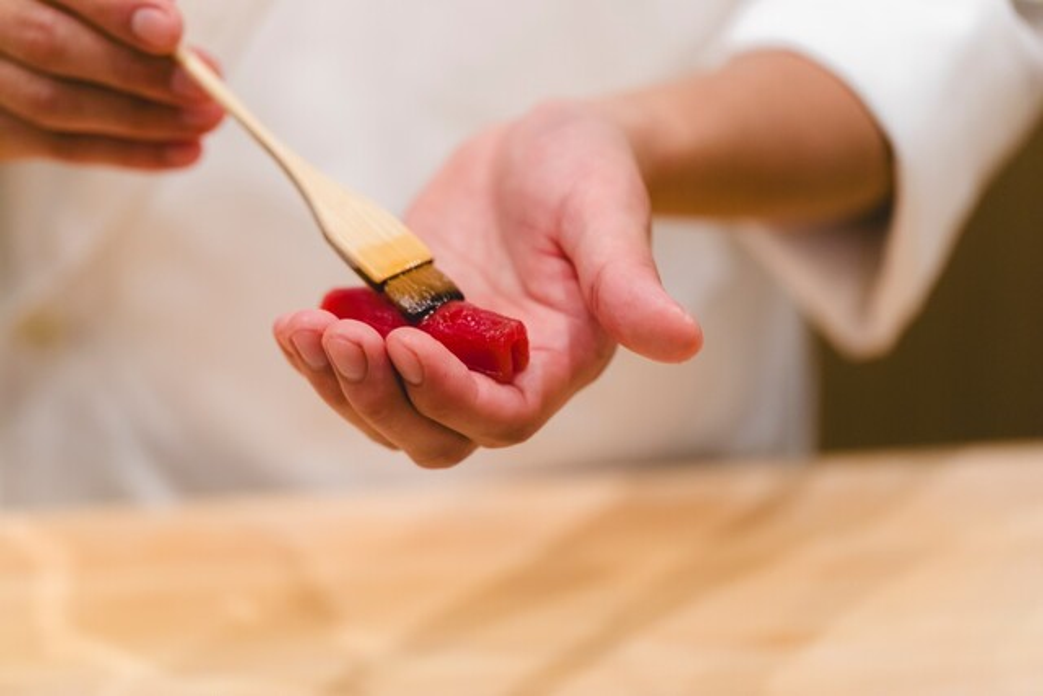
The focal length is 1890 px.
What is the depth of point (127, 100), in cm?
72.6
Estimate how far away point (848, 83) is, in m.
0.820
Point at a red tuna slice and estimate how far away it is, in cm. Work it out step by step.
Position in the image: (447, 328)
Edges: (326, 295), (527, 352)
Span in pixels = √((527 - 326)² + (352 - 295)²) = 209 px
Actual span ≈ 6.6 cm
Distance = focal length × actual span / span in pixels = 1890 × 6.6 / 209 = 59.7 cm
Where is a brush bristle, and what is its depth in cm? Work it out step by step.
Position in the image: (421, 290)
Edges: (385, 294), (458, 289)
Span in pixels = √((458 - 385)² + (294 - 289)²) = 73 px
Actual span ≈ 2.4 cm
Distance = focal length × actual span / span in pixels = 1890 × 2.4 / 73 = 62.1 cm
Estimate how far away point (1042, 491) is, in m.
0.844
